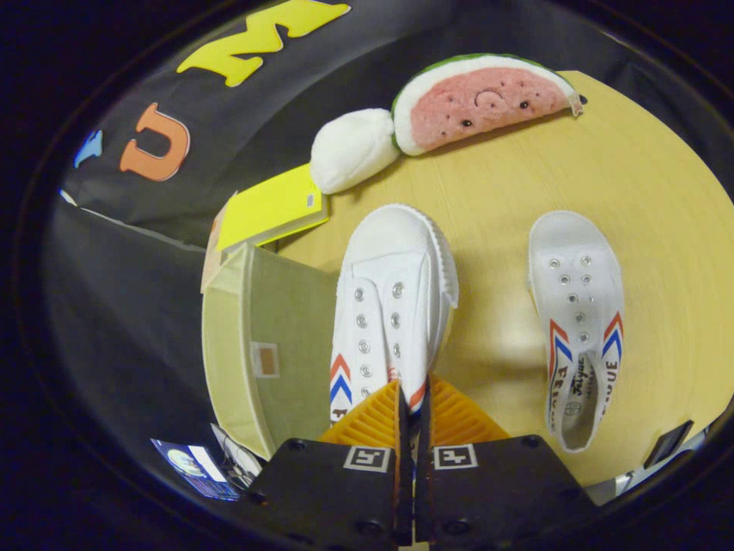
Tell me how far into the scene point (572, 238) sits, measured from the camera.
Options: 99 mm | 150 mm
150 mm
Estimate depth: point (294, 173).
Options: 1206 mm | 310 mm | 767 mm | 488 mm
488 mm
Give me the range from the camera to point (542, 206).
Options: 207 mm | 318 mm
207 mm
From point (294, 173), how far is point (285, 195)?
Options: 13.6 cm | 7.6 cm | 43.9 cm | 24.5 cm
7.6 cm
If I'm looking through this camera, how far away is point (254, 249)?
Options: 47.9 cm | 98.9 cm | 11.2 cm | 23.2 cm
23.2 cm
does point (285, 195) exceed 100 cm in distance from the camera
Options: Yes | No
No
